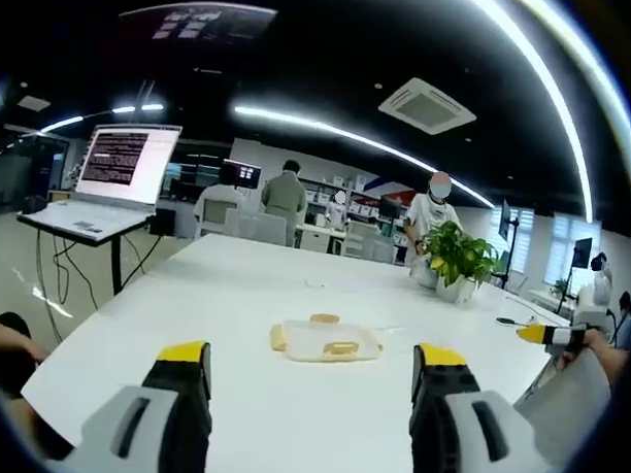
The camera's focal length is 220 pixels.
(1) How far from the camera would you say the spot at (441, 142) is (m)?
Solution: approximately 3.154 metres
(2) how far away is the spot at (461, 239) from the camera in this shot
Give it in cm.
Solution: approximately 77.7 centimetres
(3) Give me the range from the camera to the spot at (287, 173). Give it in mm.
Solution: approximately 2685 millimetres
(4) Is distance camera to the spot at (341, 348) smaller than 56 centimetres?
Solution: yes
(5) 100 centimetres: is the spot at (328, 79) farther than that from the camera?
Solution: yes
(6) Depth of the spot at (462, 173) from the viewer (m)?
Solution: approximately 4.027 metres
